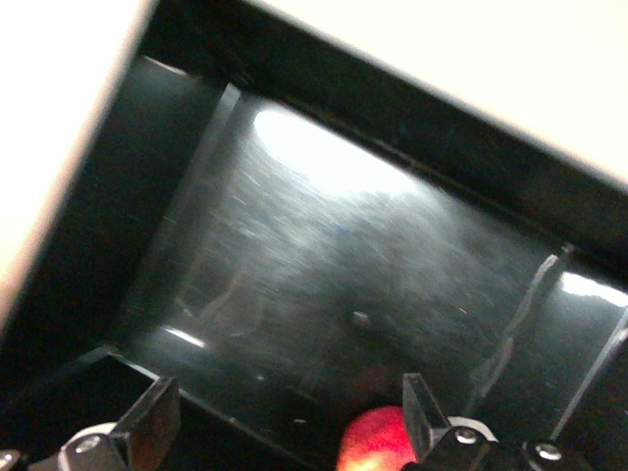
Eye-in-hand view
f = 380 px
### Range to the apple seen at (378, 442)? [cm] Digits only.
21.9

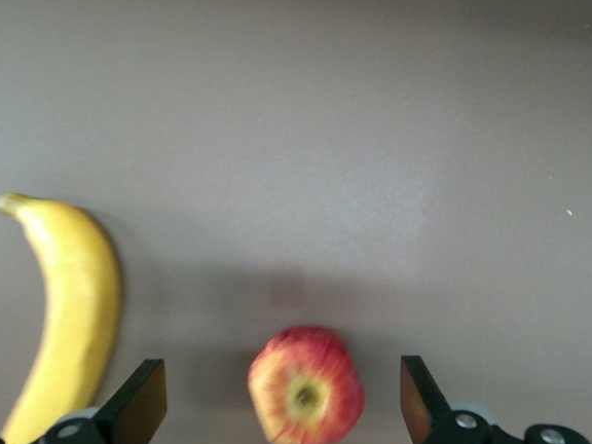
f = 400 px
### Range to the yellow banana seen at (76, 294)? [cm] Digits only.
26.2

